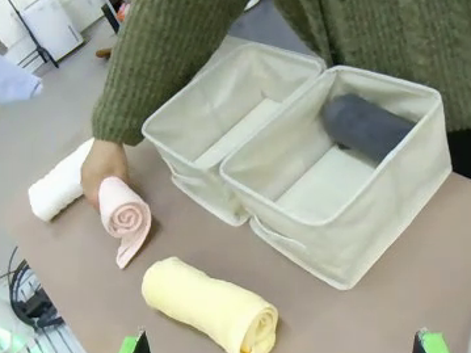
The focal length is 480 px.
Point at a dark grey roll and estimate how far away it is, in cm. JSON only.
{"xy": [357, 125], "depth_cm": 72.7}
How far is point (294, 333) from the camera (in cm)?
63.6
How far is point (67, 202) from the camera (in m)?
0.96
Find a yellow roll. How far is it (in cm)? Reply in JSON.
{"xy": [238, 319], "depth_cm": 57.8}
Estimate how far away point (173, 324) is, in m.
0.71
